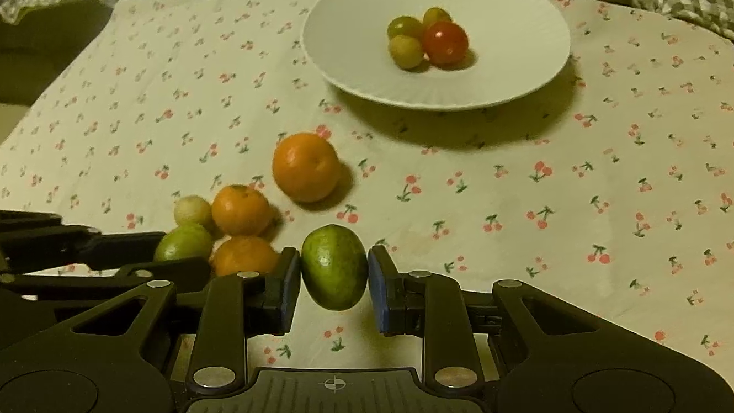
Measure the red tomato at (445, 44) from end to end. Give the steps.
True size ≈ 3.7 cm
Opposite edges: (434, 23), (457, 65)
Apparent size = √((457 − 434)² + (65 − 23)²) = 48 px
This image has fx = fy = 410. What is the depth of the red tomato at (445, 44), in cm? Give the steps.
Distance from the camera = focal length × true size ÷ apparent size = 410 × 3.7 ÷ 48 = 31.6 cm
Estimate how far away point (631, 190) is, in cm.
21.8
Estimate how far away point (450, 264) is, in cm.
21.3
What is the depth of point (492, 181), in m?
0.24
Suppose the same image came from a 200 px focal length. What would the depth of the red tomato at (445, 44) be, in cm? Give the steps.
Distance from the camera = focal length × true size ÷ apparent size = 200 × 3.7 ÷ 48 = 15.4 cm
